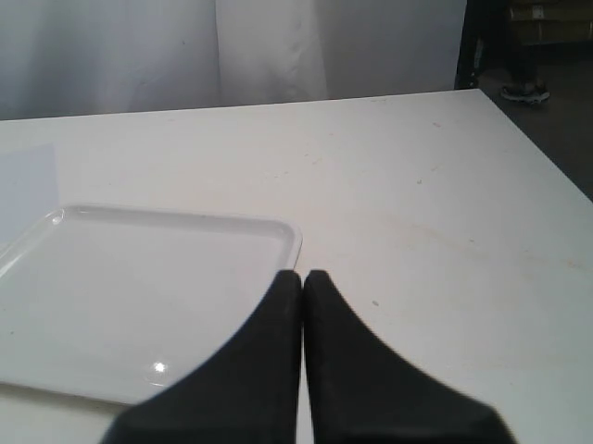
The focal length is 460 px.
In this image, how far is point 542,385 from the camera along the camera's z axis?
0.955ft

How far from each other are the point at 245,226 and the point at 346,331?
0.355 meters

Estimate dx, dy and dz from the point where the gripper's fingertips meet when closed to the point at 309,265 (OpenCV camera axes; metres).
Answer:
(0.010, 0.021, 0.273)

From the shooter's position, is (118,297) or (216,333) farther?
(118,297)

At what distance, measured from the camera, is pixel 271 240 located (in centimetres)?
42.1

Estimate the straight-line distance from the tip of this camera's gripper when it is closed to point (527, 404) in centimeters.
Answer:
23.1

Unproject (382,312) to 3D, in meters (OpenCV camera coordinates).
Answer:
(0.066, 0.083, 0.347)

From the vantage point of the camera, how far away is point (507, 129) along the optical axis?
1.959 feet

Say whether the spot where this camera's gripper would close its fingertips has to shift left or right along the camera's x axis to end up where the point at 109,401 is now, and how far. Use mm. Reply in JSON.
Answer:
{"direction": "left", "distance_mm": 119}

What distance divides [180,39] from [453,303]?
0.617 metres

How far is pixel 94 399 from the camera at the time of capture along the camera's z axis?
0.294 metres

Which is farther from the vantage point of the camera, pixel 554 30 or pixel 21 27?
pixel 554 30

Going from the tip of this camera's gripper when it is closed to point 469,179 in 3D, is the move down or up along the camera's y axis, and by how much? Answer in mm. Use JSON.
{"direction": "up", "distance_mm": 59}

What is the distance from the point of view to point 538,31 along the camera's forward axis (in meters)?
3.416

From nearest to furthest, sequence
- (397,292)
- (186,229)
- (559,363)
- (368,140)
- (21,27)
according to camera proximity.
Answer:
(559,363)
(397,292)
(186,229)
(368,140)
(21,27)

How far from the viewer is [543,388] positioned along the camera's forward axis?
0.290 m

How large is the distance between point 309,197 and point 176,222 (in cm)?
13.8

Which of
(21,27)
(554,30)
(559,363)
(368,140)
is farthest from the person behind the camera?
(554,30)

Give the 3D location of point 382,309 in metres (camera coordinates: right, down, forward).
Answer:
(0.066, 0.081, 0.349)

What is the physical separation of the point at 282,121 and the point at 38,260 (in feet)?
1.176

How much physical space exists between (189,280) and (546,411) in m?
0.268

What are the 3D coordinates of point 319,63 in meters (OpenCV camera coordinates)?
(0.042, -0.247, 0.807)

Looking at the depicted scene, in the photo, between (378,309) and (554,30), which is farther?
(554,30)

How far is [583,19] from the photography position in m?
3.391

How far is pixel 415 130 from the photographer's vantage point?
0.605 m

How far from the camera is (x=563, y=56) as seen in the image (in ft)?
11.394

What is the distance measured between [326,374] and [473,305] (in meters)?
0.313
